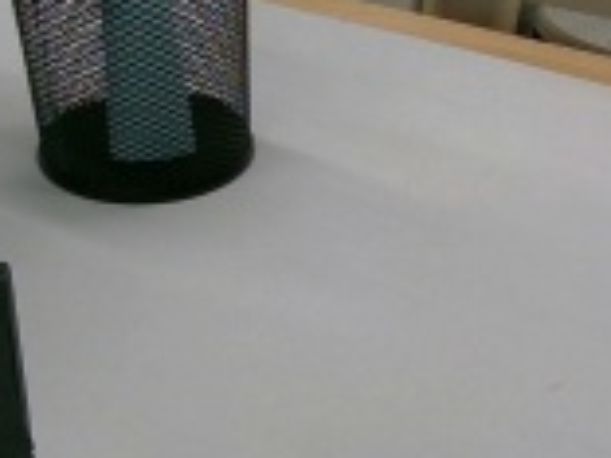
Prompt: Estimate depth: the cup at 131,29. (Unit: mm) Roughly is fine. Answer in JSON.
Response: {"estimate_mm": 274}

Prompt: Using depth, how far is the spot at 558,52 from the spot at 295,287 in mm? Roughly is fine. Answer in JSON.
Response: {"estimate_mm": 308}

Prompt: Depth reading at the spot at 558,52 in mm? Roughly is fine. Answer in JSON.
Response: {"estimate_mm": 503}

